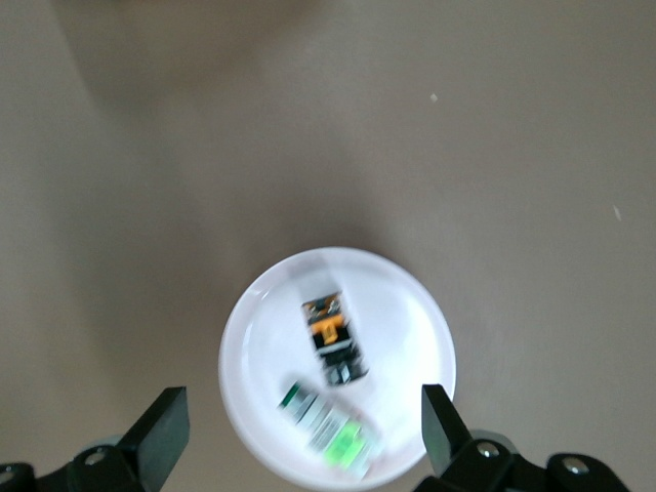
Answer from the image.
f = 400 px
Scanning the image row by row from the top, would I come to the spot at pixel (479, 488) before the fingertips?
No.

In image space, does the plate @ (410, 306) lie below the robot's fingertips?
No.

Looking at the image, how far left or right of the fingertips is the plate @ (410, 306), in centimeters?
About 7.4 cm to the right, I think.

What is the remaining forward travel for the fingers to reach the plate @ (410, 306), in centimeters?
Close to 14.5 cm.

